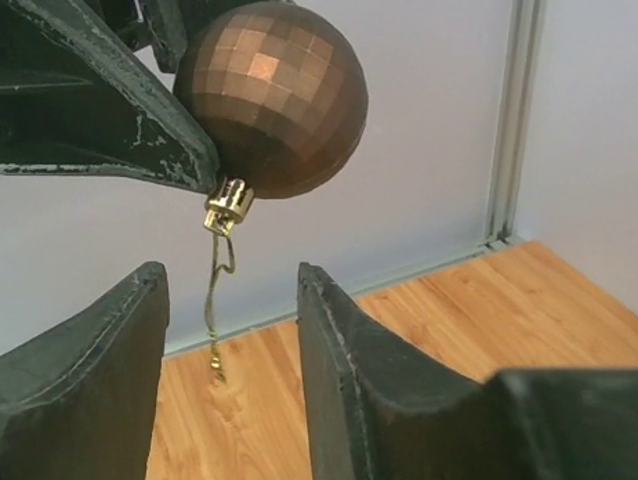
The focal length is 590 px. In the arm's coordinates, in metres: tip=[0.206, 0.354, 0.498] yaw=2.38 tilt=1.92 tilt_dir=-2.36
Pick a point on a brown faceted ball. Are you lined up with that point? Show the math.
Brown faceted ball: at (269, 79)
Spot straight below the gripper: (229, 278)
Gap right in the image ≈ 0.015 m
Gap up in the image ≈ 0.003 m
Image right, in the arm's axes = (cos(yaw), sin(yaw)) = (cos(2.38), sin(2.38)) = (-0.724, 0.690)
Image up, in the arm's axes = (-sin(yaw), cos(yaw)) = (-0.690, -0.724)
Move = gap right * image right + gap up * image up = 0.015 * (-0.724, 0.690) + 0.003 * (-0.690, -0.724) = (-0.013, 0.008) m
Goal = tip + move = (0.206, 0.354) + (-0.013, 0.008) = (0.193, 0.362) m
Distance to move = sqrt((-0.013)^2 + 0.008^2) = 0.015 m
Lined up (within 0.02 m)? 0.015 < 0.02, so yes
